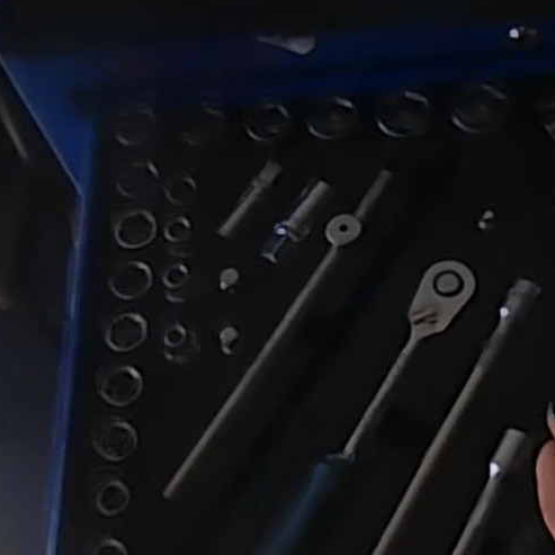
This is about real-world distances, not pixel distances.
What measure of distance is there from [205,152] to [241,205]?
44 mm

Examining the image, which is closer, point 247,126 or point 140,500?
point 140,500

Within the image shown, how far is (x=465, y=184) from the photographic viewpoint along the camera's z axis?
0.584 meters

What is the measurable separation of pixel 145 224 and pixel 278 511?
0.205 m

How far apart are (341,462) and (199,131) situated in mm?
240

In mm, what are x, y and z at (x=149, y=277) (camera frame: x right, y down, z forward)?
(-76, 0, 568)

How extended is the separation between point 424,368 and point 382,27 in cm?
24.5

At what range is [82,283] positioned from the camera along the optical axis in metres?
0.578

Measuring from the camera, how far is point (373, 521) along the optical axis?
491mm

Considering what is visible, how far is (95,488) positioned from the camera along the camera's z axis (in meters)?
0.509

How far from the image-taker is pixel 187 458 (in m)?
0.520

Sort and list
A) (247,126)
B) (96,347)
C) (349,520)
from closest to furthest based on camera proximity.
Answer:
(349,520)
(96,347)
(247,126)

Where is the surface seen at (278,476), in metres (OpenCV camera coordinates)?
(0.002, 0.110, 0.509)

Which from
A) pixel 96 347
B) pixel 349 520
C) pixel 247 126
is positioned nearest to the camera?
pixel 349 520

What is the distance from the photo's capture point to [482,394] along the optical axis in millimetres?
492

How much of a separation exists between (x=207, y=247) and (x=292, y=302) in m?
0.065

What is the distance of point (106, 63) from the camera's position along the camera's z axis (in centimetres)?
60.5

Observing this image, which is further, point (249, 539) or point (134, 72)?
point (134, 72)

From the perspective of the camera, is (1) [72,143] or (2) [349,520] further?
(1) [72,143]

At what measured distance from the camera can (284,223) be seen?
23.01 inches

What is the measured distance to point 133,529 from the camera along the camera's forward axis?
1.646ft

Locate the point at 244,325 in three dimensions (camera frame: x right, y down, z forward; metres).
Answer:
(-0.018, 0.029, 0.555)

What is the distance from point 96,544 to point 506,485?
28.5 cm
